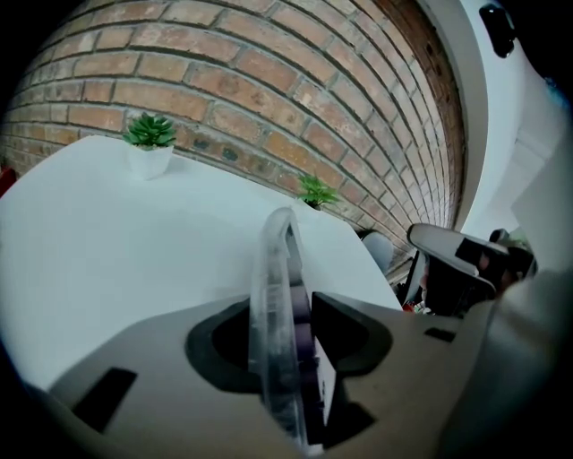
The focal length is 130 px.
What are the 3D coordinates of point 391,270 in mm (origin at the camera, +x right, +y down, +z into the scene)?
(1107, 443, 1184)

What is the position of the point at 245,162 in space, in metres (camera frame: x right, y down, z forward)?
(-0.085, -0.137, 0.259)

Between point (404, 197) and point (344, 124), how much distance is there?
0.427 metres

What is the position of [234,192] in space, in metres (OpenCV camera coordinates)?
(-0.093, -0.064, 0.225)

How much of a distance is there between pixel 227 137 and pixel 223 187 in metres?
0.102

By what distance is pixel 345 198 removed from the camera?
0.386m

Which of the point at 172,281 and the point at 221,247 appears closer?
the point at 172,281

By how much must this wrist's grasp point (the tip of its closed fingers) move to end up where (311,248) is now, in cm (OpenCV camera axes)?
(3.4, -1.8, 12.1)

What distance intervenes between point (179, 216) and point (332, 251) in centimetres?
26.1

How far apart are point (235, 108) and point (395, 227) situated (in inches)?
31.12

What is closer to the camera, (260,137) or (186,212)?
(186,212)

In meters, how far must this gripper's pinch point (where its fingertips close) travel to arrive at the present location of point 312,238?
0.157

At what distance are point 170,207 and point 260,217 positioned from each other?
5.01 inches

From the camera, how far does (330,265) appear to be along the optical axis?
22.6 centimetres

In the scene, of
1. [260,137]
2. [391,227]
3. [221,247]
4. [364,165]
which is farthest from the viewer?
[391,227]

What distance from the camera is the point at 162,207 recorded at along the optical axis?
0.126 metres

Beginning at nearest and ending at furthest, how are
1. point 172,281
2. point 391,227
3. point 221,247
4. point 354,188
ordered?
point 172,281
point 221,247
point 354,188
point 391,227

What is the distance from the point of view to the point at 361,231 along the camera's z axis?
0.525 metres

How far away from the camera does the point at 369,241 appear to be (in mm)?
496

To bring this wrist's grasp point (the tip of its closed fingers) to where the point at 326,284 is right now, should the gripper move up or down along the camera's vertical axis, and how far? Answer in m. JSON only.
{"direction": "down", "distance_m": 0.030}

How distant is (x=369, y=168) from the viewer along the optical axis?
0.326 m

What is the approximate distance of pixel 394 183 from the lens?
15.08 inches

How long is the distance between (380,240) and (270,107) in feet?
2.056

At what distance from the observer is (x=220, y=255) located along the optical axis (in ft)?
0.431

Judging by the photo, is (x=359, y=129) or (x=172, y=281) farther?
(x=359, y=129)

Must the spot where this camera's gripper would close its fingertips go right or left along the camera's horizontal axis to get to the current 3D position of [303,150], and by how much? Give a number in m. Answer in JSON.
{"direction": "right", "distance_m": 0.029}

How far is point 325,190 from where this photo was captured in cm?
24.2
